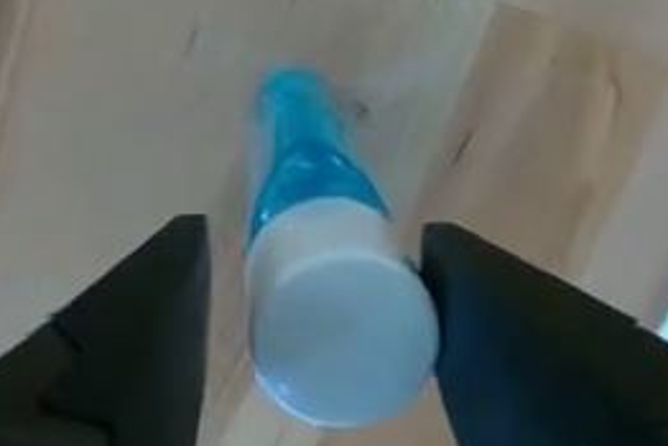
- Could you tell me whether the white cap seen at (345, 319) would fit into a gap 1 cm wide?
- No.
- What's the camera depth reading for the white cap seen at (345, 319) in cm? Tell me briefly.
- The depth of the white cap seen at (345, 319) is 9.3 cm.
